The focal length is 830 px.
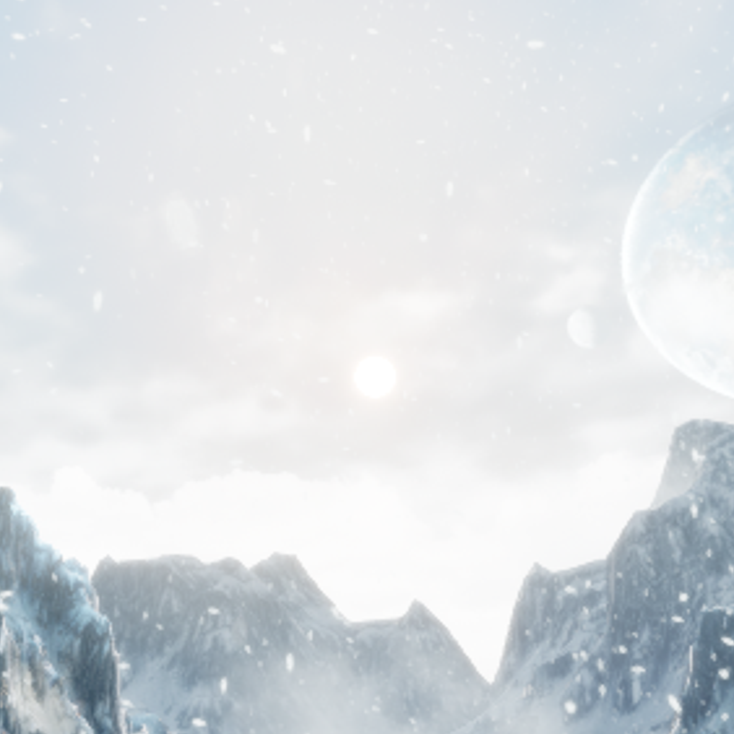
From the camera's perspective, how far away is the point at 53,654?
1275 inches

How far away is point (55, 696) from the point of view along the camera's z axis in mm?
30251

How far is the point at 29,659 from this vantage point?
30.2 metres

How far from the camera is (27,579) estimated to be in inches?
1321

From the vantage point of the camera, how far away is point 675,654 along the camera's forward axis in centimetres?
8010

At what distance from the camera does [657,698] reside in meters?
77.5

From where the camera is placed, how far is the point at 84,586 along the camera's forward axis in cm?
3535

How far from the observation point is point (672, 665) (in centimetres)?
7933

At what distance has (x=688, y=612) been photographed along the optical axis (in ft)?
269
